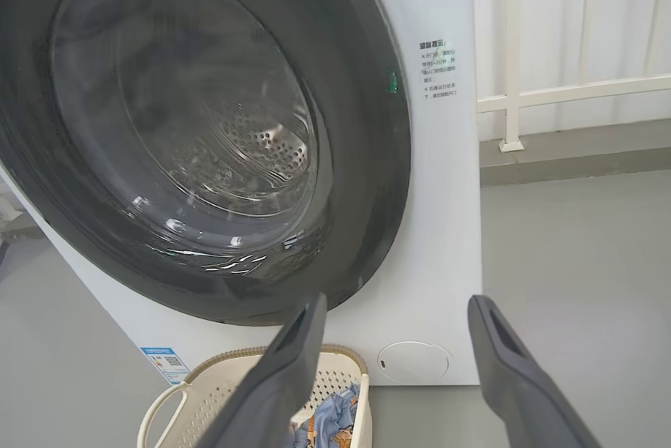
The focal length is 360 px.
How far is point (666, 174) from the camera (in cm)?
101.6
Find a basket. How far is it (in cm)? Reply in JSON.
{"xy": [208, 386], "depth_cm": 53.5}
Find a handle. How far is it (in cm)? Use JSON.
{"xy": [172, 389], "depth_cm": 49.2}
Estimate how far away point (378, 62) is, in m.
0.270
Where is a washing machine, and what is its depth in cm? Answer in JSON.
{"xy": [225, 124], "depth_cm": 41.2}
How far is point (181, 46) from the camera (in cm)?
35.9
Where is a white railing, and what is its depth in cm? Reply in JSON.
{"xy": [517, 98], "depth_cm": 108.4}
